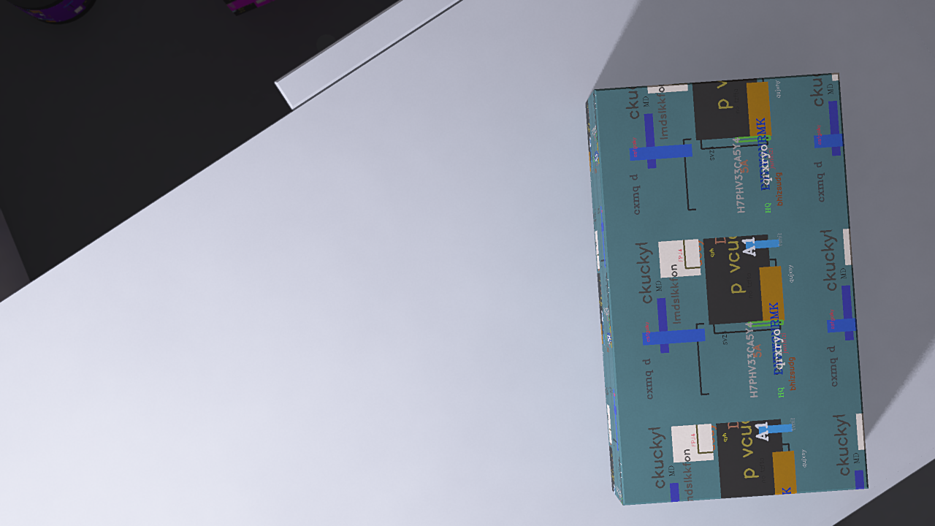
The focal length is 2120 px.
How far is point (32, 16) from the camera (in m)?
1.49
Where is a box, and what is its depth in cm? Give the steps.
Position in the image: (726, 289)
Opposite edges: (712, 81), (740, 497)
Apparent span = √((740 - 712)² + (497 - 81)²) = 417 px
Physical span ≈ 16.5 cm
Depth = focal length · physical span / apparent span = 2120 · 16.5 / 417 = 83.9 cm
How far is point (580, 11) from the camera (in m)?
0.90
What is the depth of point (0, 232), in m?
1.47
